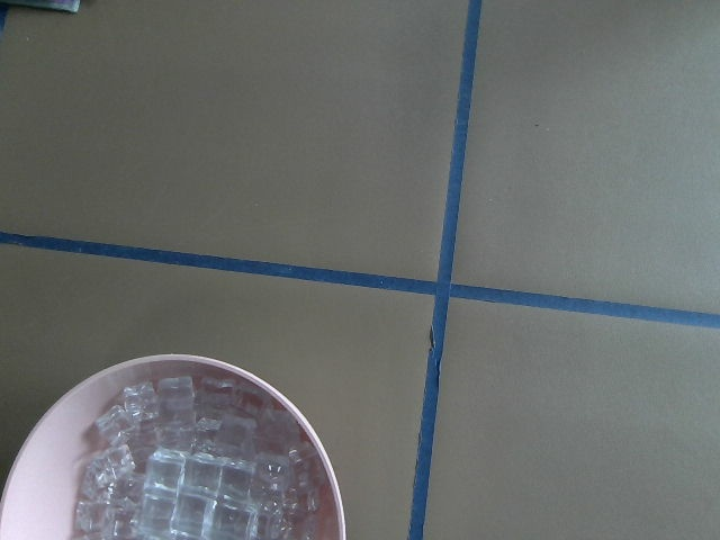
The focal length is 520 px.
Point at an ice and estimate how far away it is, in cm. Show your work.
Position in the image: (114, 424)
Edge pixels: (103, 437), (127, 414)
Apparent span = √((127 - 103)² + (437 - 414)²) = 33 px
Real span ≈ 2.3 cm
Depth = focal length × real span / apparent span = 520 × 2.3 / 33 = 36.2 cm
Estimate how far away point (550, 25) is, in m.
0.413
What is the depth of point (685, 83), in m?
0.399
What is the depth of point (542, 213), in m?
0.395
